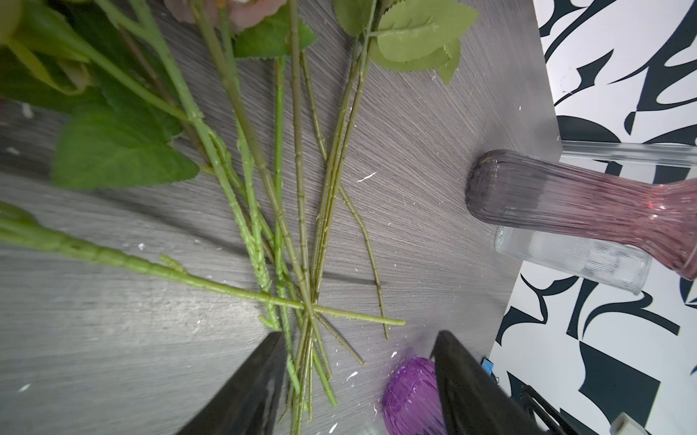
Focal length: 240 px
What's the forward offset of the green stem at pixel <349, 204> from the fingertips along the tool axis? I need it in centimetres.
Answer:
About 12.7 centimeters
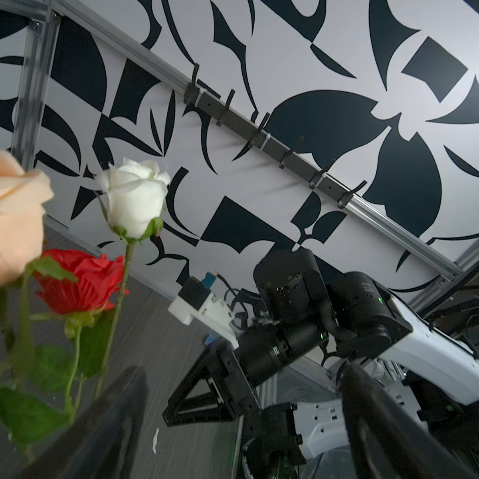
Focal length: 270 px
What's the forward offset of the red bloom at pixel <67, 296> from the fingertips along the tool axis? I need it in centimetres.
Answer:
About 11.3 centimeters
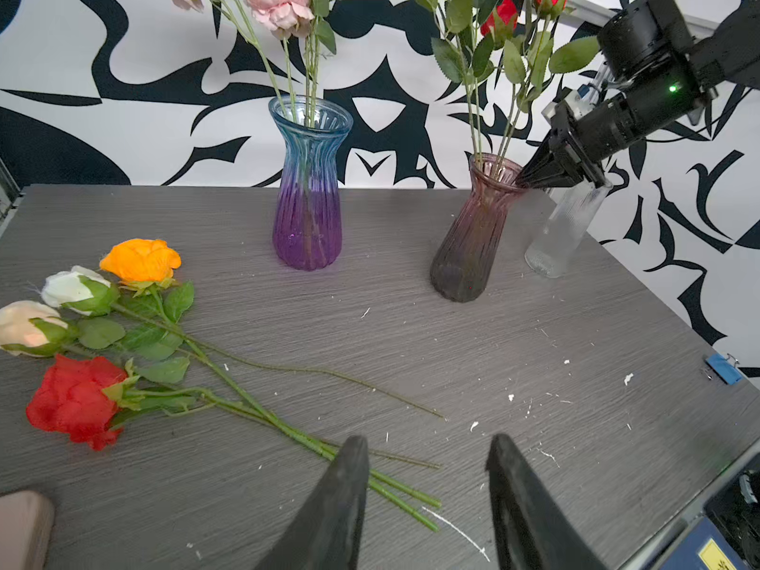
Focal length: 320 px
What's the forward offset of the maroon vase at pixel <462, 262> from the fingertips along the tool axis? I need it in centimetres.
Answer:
About 40.7 centimeters
